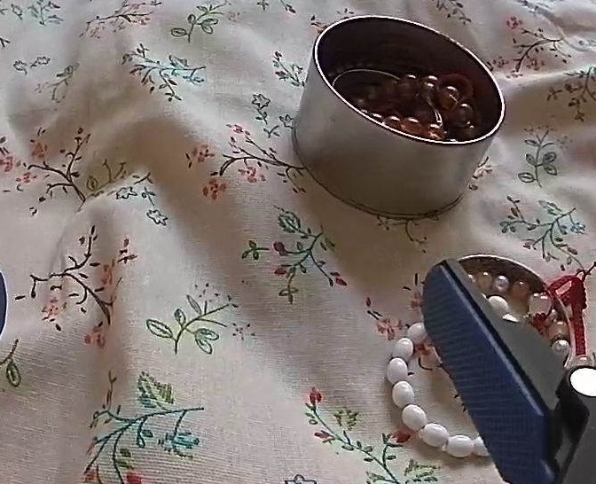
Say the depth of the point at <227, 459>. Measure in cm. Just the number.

15.4

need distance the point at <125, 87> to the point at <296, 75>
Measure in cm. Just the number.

9.9

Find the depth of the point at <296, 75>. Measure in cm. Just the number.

30.3

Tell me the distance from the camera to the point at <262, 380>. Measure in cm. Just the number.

18.9

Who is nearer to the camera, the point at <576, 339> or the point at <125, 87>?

point at <576, 339>

